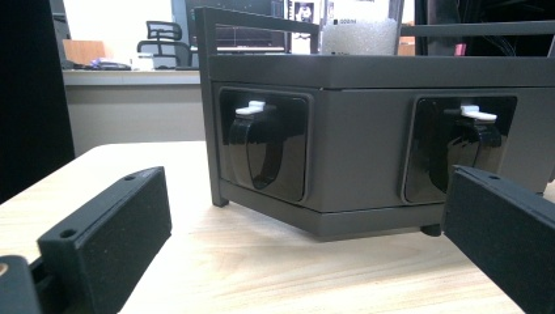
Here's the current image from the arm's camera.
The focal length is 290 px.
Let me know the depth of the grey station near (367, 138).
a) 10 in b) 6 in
b)
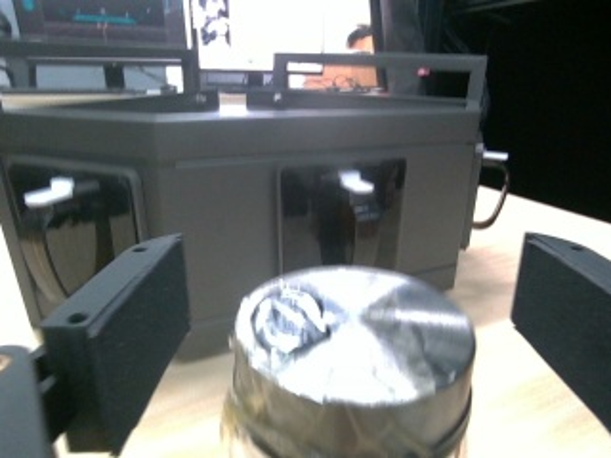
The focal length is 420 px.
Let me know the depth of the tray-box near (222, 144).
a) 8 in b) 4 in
a)
